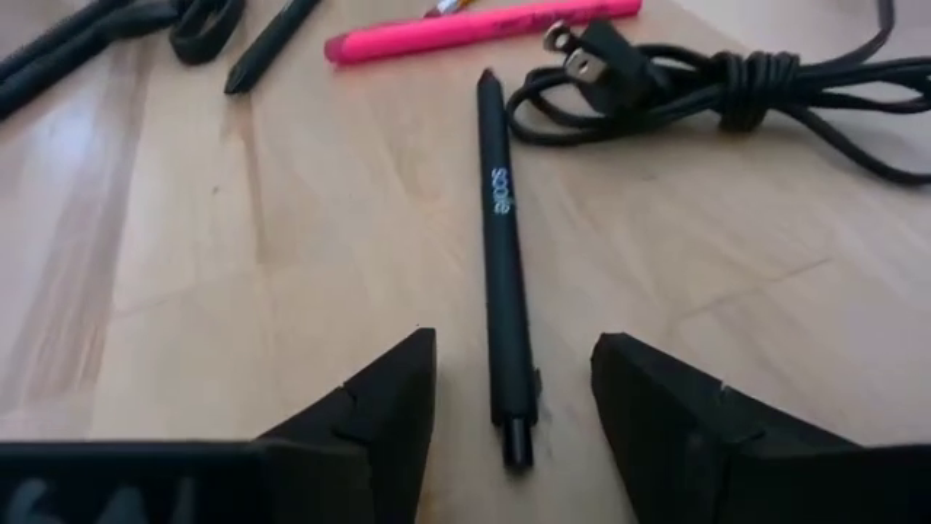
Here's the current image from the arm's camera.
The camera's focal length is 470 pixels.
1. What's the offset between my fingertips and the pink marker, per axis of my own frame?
4.7 cm to the left, 7.4 cm up, 12.1 cm forward
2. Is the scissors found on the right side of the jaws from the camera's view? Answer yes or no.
no
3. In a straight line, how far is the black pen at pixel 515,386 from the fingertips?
1.1 cm
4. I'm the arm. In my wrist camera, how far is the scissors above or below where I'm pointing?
7.8 cm up
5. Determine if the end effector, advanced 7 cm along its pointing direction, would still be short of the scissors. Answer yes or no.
yes
